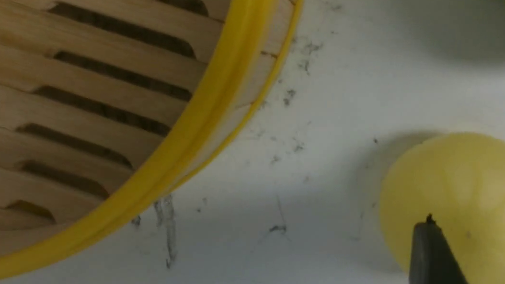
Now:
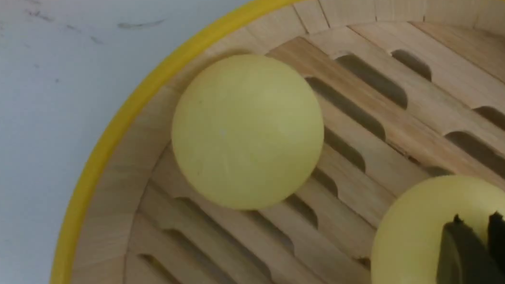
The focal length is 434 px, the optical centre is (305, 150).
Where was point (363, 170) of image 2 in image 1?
out of view
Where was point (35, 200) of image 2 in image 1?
out of view
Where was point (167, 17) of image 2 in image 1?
out of view
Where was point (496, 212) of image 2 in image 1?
on the gripper
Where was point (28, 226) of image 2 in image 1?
out of view
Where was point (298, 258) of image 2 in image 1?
out of view
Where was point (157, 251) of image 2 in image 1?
out of view
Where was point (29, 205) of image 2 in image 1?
out of view
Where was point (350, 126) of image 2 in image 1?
out of view
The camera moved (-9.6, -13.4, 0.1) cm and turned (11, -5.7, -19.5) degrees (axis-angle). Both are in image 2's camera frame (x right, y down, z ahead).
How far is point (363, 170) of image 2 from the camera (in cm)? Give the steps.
Same point in image 1: out of view, so can't triangulate
Depth by eye ≈ 16.6 cm
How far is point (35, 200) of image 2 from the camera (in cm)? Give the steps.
Same point in image 1: out of view, so can't triangulate
Depth by eye ≈ 23.1 cm
